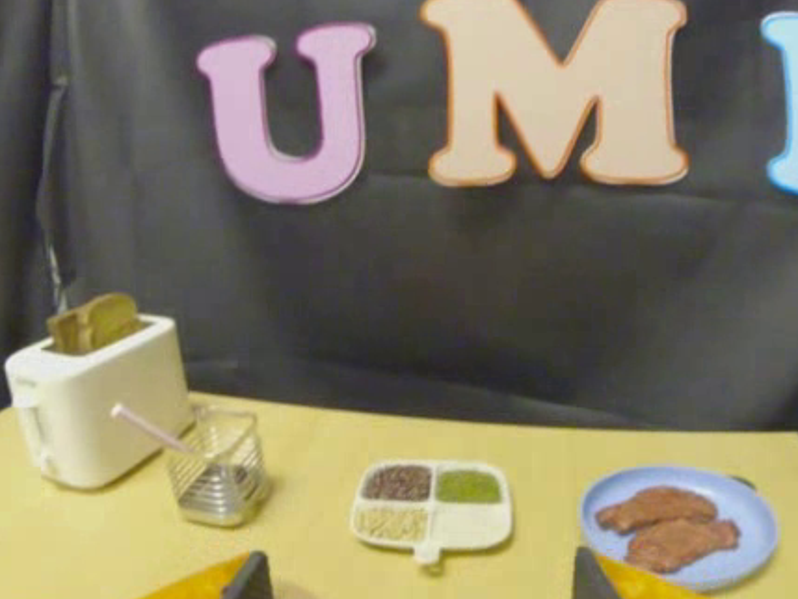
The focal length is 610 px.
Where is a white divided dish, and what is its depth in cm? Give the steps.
Position in the image: (399, 523)
Endpoints: (352, 508), (512, 518)
Apparent size = √((512 - 352)² + (518 - 508)²) = 160 px
Physical size ≈ 14.8 cm
Depth = focal length × physical size / apparent size = 610 × 14.8 / 160 = 56.4 cm
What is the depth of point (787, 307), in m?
0.72
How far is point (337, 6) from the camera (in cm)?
75.6
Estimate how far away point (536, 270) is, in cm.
81.2
